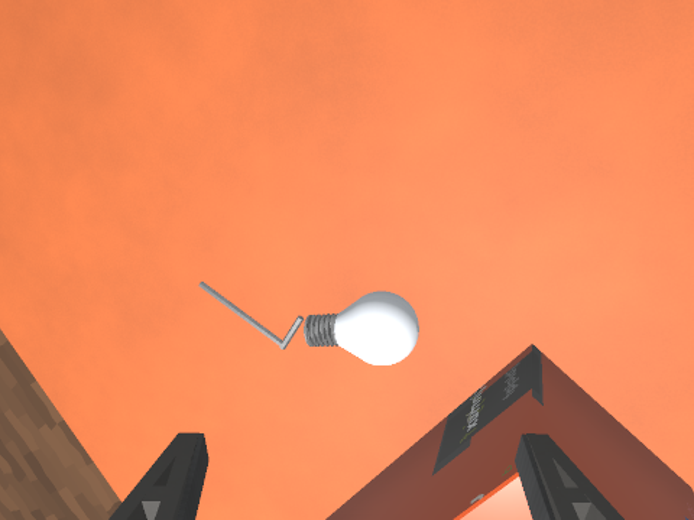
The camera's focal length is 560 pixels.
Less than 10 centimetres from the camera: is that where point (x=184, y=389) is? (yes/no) No
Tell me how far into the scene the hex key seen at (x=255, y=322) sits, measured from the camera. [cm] 26.0 centimetres
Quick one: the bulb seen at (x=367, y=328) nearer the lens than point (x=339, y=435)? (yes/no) Yes
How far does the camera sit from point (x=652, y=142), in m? 0.195 metres
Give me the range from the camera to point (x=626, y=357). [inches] 8.5 inches
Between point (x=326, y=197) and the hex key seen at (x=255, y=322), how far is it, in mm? 70 millimetres
